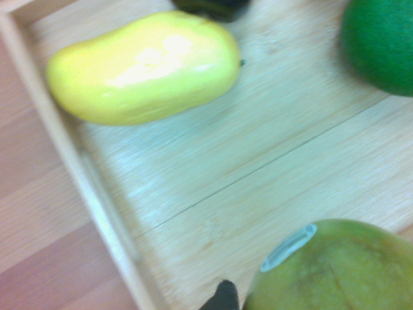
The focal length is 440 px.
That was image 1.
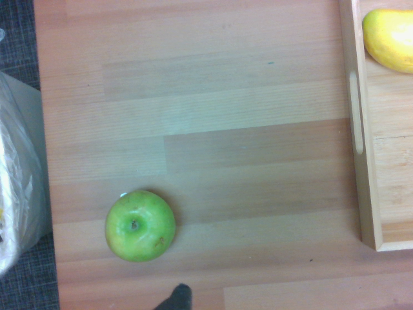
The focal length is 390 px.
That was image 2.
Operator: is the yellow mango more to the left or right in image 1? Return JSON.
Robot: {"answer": "left"}
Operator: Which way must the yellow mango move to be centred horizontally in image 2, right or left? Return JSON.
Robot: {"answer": "left"}
